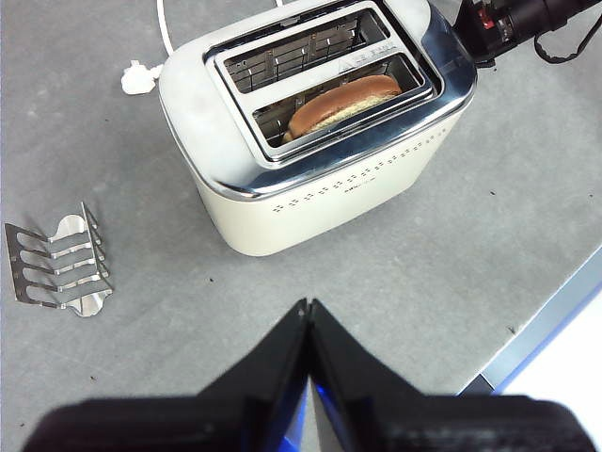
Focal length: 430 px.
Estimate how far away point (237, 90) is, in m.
0.333
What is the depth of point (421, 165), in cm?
44.4
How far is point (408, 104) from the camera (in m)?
0.338
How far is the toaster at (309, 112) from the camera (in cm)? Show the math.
Physical span ≈ 25.0 cm
Edges: (189, 168), (461, 43)
Span in the image = √((461 - 189)² + (168 - 43)²) = 299 px
Depth = focal length · physical span / span in the image = 430 · 25.0 / 299 = 36.0 cm
